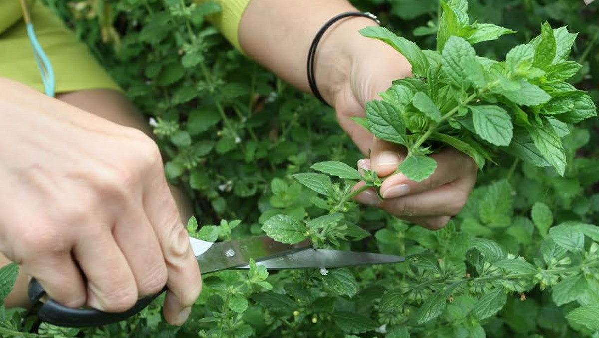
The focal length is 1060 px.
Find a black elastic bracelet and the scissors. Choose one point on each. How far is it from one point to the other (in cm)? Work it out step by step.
Black elastic bracelet: pixel (315, 44), depth ≈ 65.6 cm
Scissors: pixel (216, 263), depth ≈ 53.9 cm
Difference across the image ≈ 13.5 cm
Depth difference = 65.6 - 53.9 = 11.7 cm
Distance = √(difference across the image² + depth difference²) = √(13.5² + 11.7²) = 17.9 cm
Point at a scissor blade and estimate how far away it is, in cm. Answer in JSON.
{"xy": [326, 259], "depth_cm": 55.9}
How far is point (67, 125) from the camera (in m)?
0.474
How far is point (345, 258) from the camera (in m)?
0.566
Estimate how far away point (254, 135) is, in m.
0.821
